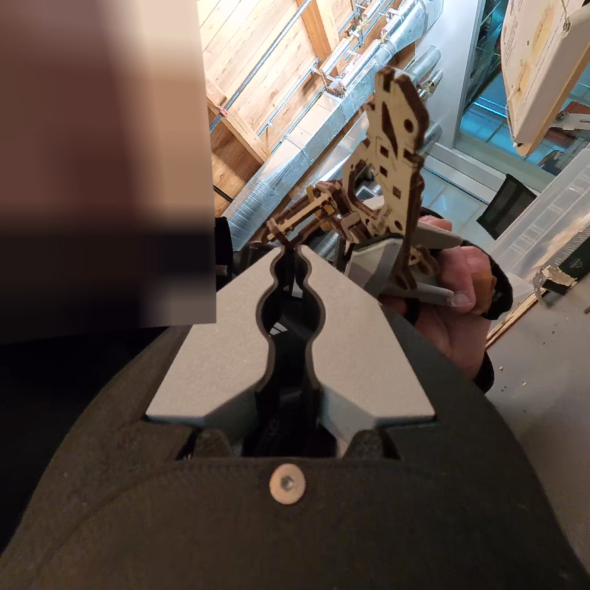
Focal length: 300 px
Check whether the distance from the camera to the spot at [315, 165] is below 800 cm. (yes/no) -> Yes
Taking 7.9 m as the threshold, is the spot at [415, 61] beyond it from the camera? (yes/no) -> No
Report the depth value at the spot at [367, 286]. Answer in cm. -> 14.2 cm
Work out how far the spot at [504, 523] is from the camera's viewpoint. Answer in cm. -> 4.8 cm
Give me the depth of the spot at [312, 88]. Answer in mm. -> 3416 mm
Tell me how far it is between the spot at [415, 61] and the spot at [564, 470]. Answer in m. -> 4.753 m
